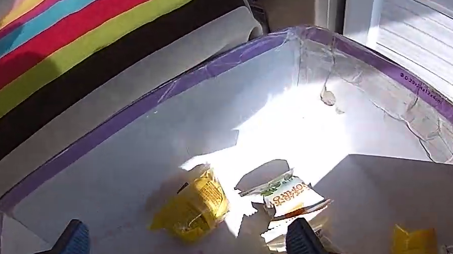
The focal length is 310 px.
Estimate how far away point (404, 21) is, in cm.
28.3
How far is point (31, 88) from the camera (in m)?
0.215
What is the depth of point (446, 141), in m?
0.178
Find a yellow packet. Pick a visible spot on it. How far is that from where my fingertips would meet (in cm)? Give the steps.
Where the fingertips would meet: pixel (190, 229), depth ≈ 12.9 cm
Yellow packet: pixel (196, 210), depth ≈ 25.2 cm
Forward = object depth - fingertip depth = 25.2 - 12.9 = 12.3 cm
Right of the fingertips ≈ 0.6 cm
Down from the fingertips ≈ 1.8 cm
Total distance = √(forward² + right² + down²) = √(12.3² + 0.6² + 1.8²) = 12.4 cm
